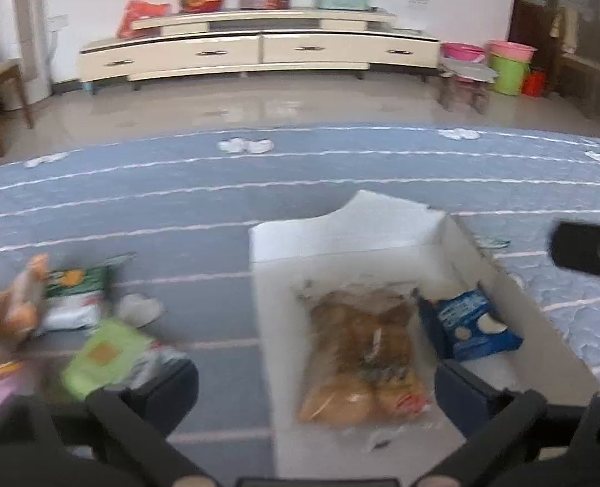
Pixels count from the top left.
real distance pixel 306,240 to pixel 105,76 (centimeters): 241.0
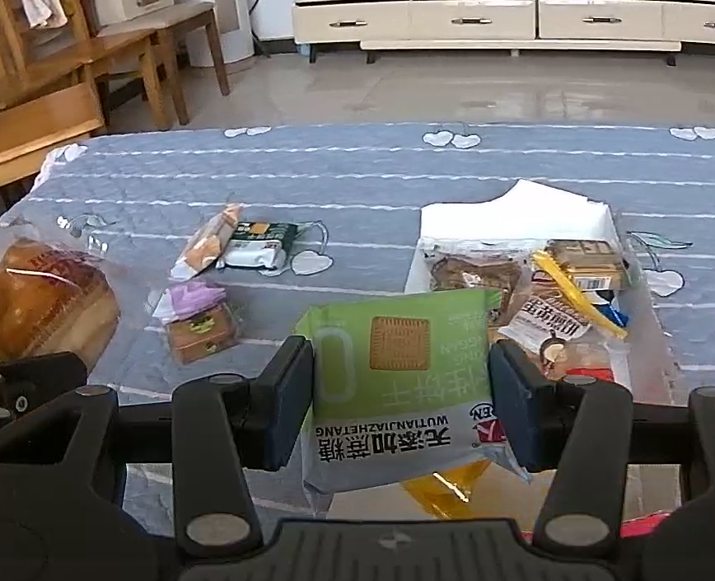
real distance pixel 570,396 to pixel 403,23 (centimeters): 267.2
